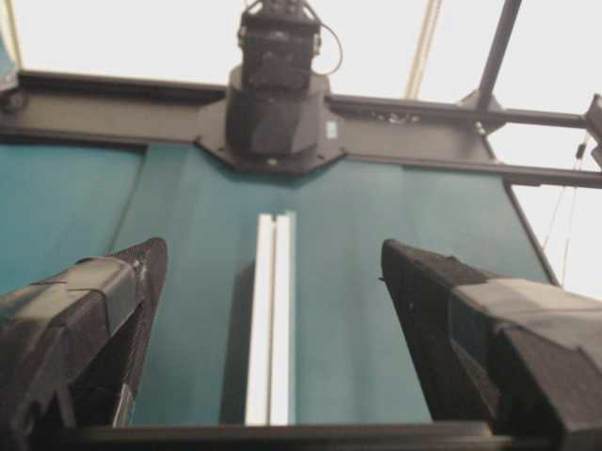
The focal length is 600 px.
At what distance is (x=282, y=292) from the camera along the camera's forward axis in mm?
535

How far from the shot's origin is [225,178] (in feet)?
2.309

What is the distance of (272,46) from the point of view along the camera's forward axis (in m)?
0.659

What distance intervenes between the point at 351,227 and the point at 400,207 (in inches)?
2.99

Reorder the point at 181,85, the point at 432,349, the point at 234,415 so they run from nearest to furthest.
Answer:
the point at 432,349
the point at 234,415
the point at 181,85

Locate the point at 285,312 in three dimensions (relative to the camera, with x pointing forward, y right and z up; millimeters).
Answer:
(517, -4, -78)

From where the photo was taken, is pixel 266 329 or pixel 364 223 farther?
pixel 364 223

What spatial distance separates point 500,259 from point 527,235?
2.56 inches

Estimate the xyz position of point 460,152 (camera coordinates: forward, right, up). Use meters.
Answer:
(0.802, 0.228, 0.093)

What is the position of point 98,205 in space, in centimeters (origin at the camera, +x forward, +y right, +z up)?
(64.1, -20.5, 1.8)

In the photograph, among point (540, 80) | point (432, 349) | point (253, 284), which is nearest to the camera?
point (432, 349)

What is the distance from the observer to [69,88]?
81.9cm

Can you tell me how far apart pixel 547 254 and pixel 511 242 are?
4.9 cm

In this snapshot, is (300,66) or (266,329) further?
(300,66)

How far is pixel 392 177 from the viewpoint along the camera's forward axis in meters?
0.741

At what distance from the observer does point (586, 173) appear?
794mm

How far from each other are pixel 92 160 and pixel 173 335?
29.9 centimetres

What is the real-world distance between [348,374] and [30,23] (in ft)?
3.470

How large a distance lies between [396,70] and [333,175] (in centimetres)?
70.6

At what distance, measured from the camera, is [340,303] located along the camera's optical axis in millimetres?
557

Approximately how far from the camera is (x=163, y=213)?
63.9 centimetres

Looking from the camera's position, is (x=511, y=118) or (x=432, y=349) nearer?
(x=432, y=349)

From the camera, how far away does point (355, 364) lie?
1.646ft
